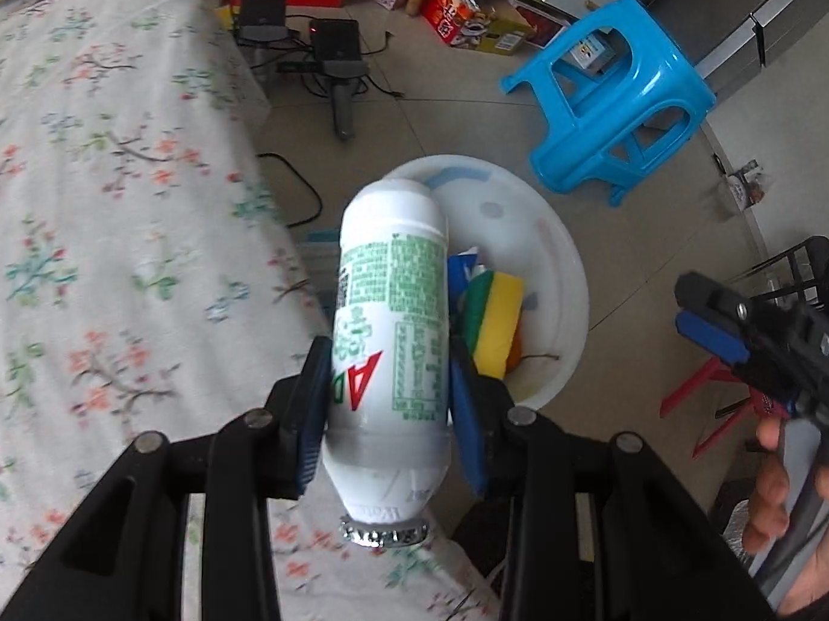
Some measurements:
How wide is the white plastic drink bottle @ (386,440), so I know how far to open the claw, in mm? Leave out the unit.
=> 33
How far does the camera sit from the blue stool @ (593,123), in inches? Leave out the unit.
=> 26.7
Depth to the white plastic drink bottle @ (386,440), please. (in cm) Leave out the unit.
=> 8.7
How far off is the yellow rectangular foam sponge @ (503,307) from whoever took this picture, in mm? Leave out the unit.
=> 245
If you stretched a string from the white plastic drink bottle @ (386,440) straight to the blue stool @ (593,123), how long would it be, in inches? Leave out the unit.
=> 32.1
